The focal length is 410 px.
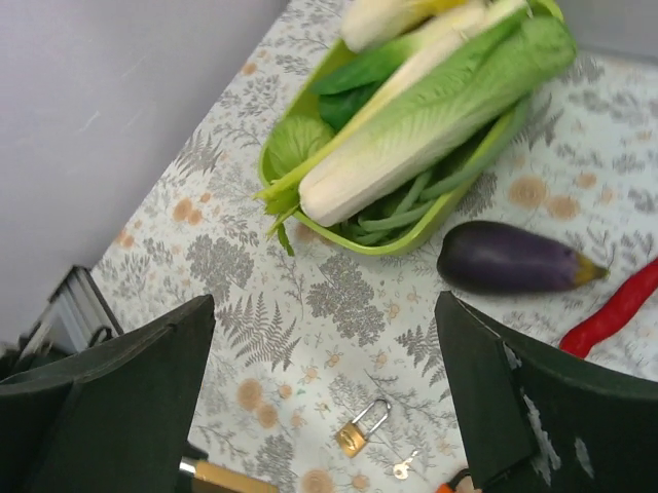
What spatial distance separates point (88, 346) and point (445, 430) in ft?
2.105

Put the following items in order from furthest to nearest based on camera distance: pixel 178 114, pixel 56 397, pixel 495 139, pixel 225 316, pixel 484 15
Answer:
pixel 178 114
pixel 225 316
pixel 484 15
pixel 495 139
pixel 56 397

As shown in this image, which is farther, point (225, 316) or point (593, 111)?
point (225, 316)

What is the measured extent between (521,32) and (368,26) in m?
0.203

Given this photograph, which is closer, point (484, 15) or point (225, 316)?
point (484, 15)

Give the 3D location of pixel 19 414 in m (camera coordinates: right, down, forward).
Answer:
(-0.043, 0.023, 0.056)

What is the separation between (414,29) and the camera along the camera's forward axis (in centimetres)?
50.2

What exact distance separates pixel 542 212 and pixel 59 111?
750 mm

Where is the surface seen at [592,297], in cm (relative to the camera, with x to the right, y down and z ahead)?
(25.7, 4.5, 39.1)

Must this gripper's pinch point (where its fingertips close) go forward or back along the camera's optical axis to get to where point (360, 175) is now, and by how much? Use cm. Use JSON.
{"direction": "forward", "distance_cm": 25.9}

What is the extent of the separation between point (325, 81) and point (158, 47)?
39.2 cm

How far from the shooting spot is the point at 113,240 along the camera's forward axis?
806 millimetres

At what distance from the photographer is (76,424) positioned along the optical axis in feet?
0.224

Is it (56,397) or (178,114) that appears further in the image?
(178,114)

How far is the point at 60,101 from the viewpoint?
66.4cm

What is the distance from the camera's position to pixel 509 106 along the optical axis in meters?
0.397

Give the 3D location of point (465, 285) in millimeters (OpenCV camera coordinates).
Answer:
(136, 34, 404)

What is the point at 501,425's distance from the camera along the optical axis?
0.310 feet

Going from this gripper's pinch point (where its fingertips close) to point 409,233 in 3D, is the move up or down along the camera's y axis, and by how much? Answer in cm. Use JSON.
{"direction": "up", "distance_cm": 3.7}

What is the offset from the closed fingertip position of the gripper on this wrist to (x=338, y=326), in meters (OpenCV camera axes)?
(0.013, 0.075, 0.360)

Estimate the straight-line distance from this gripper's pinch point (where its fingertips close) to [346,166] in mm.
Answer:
286

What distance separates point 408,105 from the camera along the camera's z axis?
1.280 ft

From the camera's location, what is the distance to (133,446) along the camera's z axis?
8.8 centimetres

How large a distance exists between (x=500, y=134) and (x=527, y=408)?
37.6 centimetres

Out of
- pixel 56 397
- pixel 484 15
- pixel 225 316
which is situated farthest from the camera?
pixel 225 316

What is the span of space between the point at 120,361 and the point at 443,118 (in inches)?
14.28

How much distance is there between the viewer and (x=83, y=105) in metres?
0.690
